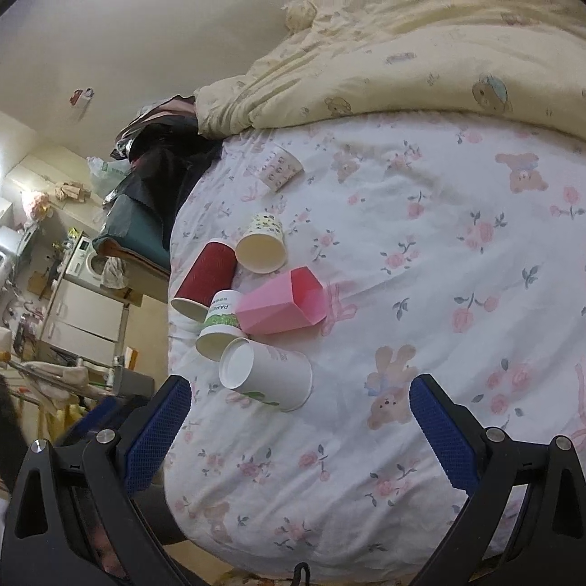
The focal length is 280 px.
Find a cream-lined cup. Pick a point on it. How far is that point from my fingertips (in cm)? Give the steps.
Where the fingertips would meet: pixel (302, 376), depth ≈ 12.9 cm
Cream-lined cup: pixel (219, 330), depth ≈ 32.4 cm
Forward = object depth − fingertip depth = 32.4 − 12.9 = 19.5 cm
Right of the fingertips ≈ -9.7 cm
Down from the fingertips ≈ 0.0 cm
Total distance = √(forward² + right² + down²) = √(19.5² + (-9.7)² + 0.0²) = 21.8 cm
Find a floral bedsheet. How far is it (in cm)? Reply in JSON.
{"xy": [495, 257], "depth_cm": 20.7}
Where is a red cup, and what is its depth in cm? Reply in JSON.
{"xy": [212, 271], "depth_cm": 42.2}
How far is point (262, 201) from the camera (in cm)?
51.0
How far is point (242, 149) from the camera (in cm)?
71.2
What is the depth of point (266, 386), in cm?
25.5
